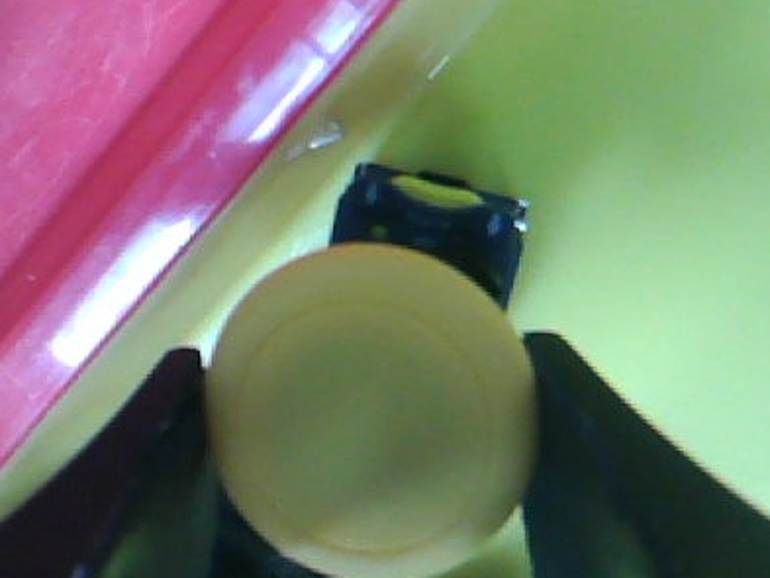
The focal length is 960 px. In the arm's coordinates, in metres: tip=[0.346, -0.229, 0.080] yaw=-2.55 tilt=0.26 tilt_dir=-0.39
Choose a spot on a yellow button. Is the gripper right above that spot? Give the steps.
Yellow button: at (371, 379)
Where the gripper would land: (372, 418)
Gap right in the picture ~ 0.002 m
Gap up in the picture ~ 0.011 m
Picture right, in the arm's axes = (cos(yaw), sin(yaw)) = (cos(-2.55), sin(-2.55)) = (-0.830, -0.558)
Picture up, in the arm's axes = (-sin(yaw), cos(yaw)) = (0.558, -0.830)
Move = gap right * picture right + gap up * picture up = 0.002 * (-0.830, -0.558) + 0.011 * (0.558, -0.830) = (0.004, -0.010) m
Goal = tip + move = (0.346, -0.229) + (0.004, -0.010) = (0.350, -0.239) m
Distance to move = sqrt(0.004**2 + (-0.010)**2) = 0.011 m
Lined up (within 0.02 m)? 0.011 < 0.02, so yes
